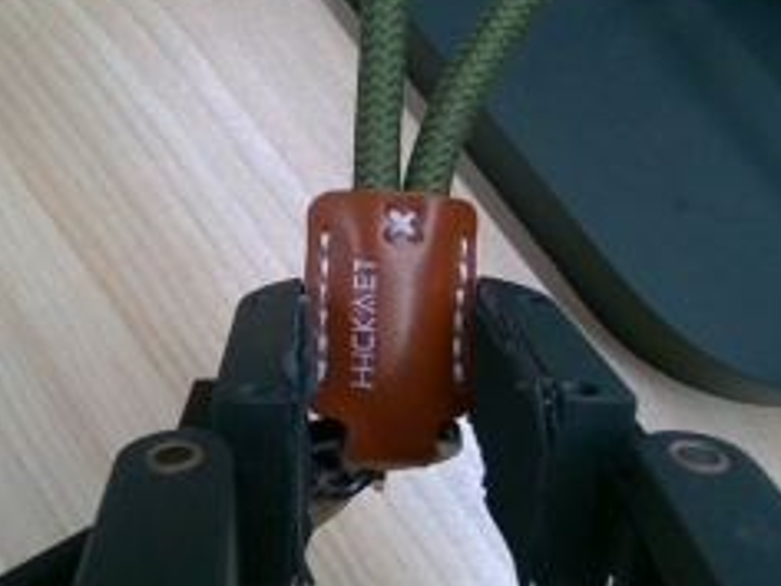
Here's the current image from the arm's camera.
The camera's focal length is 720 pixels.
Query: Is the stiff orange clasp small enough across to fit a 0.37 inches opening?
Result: no
